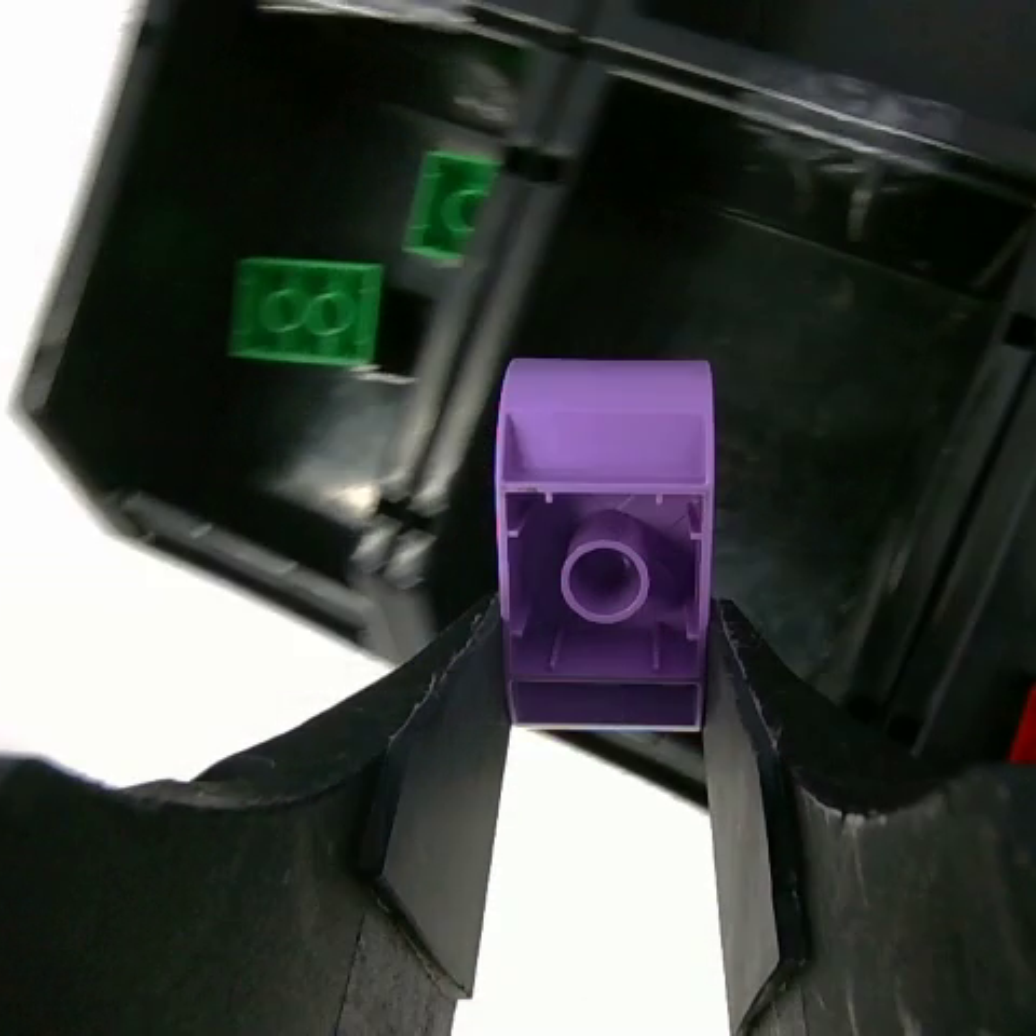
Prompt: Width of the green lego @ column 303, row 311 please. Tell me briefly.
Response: It's about 0.032 meters across.

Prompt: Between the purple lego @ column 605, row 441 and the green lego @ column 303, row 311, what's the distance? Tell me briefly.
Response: 0.186 meters or so.

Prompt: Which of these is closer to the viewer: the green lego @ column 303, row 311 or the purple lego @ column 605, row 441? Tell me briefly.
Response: the purple lego

